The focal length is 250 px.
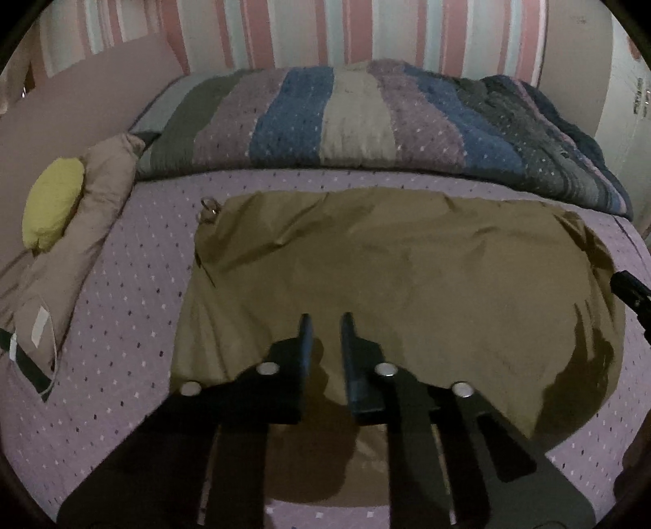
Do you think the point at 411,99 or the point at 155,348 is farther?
the point at 411,99

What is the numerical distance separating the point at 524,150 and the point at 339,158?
0.478 meters

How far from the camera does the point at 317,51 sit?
101.6cm

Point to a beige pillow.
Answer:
(77, 244)

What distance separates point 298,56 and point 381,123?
3.342 feet

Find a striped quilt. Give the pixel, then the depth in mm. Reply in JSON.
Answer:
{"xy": [358, 118], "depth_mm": 506}

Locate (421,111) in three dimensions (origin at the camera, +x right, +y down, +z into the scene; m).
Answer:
(0.250, -0.387, 0.538)

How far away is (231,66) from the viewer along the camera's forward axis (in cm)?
106.8

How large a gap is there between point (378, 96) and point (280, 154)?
37.3cm

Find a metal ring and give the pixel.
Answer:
(210,208)

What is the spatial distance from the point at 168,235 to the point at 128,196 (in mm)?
313

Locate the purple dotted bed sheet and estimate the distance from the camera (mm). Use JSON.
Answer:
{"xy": [134, 309], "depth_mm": 334}

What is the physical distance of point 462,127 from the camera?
0.476 meters

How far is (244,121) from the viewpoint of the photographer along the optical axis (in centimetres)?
53.6

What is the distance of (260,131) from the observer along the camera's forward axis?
1.685 ft

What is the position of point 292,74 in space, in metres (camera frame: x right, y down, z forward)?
(-0.112, -0.643, 0.694)

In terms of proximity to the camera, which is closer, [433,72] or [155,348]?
[155,348]

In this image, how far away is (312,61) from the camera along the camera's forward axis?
3.494ft

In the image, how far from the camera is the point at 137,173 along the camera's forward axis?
22.26 inches

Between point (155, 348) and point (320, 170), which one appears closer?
point (155, 348)

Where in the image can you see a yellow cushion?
(51,202)

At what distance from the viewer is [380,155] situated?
48.6 cm

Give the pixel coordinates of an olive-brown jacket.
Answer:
(399,277)
